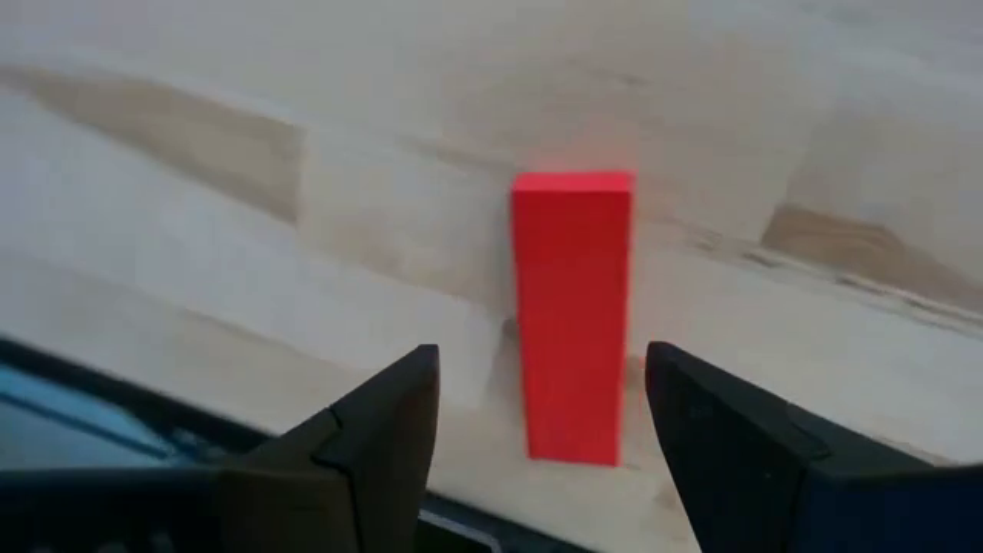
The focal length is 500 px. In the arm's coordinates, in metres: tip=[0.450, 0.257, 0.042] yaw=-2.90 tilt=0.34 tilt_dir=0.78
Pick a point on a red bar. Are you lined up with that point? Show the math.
Red bar: at (572, 206)
Going straight down, the gripper lands at: (569, 300)
Offset right in the image ≈ -0.001 m
Offset up in the image ≈ 0.026 m
Image right, in the arm's axes = (cos(yaw), sin(yaw)) = (cos(-2.90), sin(-2.90)) = (-0.971, -0.239)
Image up, in the arm's axes = (-sin(yaw), cos(yaw)) = (0.239, -0.971)
Move = offset right × image right + offset up × image up = -0.001 × (-0.971, -0.239) + 0.026 × (0.239, -0.971) = (0.007, -0.025) m
Target = tip + move = (0.450, 0.257) + (0.007, -0.025) = (0.457, 0.232) m
Distance to move = √(0.007² + (-0.025)²) = 0.026 m
Lined up (within 0.02 m)? 0.026 ≥ 0.02, so no
